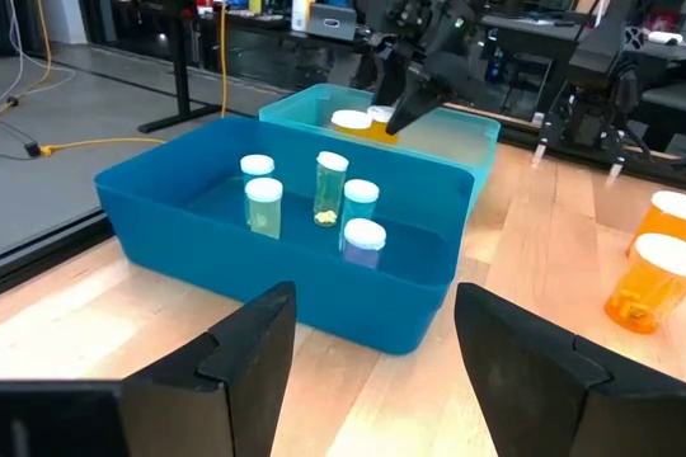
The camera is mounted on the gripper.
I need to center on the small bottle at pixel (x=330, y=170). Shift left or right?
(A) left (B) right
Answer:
A
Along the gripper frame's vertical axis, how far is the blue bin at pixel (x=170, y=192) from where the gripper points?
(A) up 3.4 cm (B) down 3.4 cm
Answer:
B
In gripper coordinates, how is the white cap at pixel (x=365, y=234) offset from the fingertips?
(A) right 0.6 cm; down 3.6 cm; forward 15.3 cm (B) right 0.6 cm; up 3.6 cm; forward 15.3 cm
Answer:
A
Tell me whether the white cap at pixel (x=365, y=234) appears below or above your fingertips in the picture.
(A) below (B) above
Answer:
B
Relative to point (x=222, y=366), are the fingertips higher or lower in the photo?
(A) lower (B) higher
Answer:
B
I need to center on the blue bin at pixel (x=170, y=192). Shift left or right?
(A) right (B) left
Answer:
B
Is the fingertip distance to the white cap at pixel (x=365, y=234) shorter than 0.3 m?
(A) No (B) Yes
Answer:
B
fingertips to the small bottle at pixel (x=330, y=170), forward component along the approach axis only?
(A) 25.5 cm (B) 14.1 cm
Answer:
A
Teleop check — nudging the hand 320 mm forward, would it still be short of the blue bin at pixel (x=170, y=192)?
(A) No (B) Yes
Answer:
A
